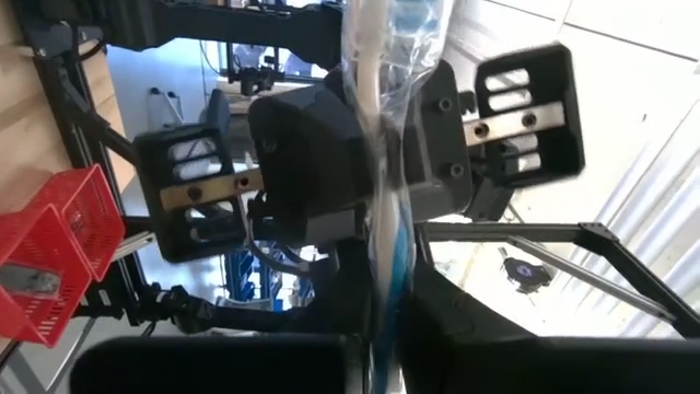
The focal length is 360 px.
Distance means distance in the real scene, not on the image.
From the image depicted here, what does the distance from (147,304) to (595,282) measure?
92.7cm

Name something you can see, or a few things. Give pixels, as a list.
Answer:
- crinkly wrapper (383, 131)

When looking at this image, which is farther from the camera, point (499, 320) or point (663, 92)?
point (663, 92)

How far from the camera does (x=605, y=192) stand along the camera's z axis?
221.1cm

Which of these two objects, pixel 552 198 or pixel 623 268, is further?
pixel 552 198

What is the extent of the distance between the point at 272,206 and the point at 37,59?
1.783 feet

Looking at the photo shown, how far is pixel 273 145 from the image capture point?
131 millimetres

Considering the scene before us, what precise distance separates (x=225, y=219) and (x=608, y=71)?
2.771 metres

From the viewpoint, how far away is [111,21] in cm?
46.1

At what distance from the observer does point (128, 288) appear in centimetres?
73.0

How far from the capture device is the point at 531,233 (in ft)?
2.476

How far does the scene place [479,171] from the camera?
16.4 cm

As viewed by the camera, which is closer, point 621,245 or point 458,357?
point 458,357

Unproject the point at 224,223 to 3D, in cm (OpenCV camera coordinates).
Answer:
(-5.9, 1.1, 16.3)

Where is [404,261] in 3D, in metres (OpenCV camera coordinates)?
(0.012, 0.014, 0.081)

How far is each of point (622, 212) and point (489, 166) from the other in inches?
89.50

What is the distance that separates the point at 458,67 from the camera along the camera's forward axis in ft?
13.977

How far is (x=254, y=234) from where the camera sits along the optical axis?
16.6 centimetres
